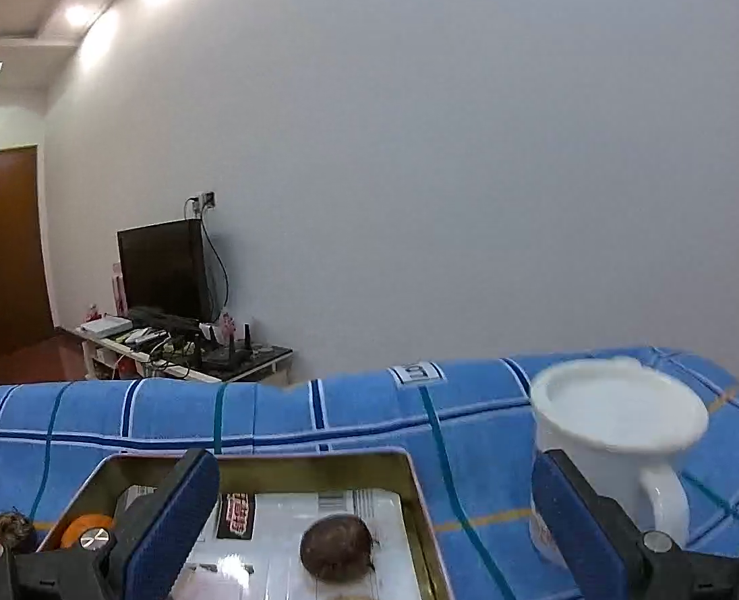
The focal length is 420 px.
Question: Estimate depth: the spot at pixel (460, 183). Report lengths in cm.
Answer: About 114.7cm

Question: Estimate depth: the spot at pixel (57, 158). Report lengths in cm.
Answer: About 284.2cm

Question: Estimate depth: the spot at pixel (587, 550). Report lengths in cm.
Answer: About 6.8cm

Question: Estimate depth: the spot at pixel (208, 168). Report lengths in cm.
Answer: About 169.8cm

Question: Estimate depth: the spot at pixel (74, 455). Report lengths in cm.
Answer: About 24.6cm

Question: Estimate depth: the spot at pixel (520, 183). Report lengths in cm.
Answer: About 105.7cm

